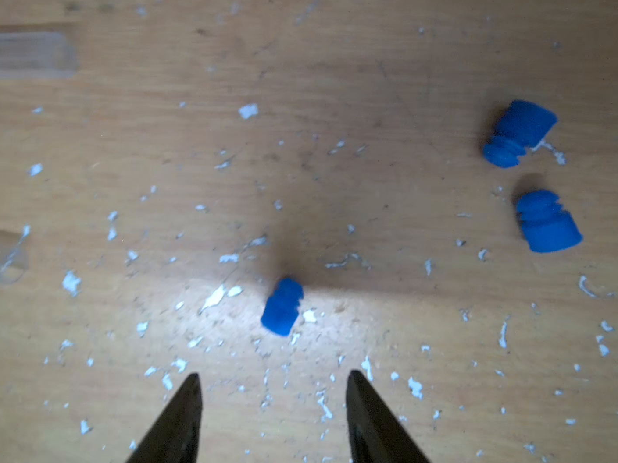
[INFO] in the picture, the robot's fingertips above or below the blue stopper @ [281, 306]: below
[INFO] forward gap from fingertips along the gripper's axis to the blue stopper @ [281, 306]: 3.7 cm
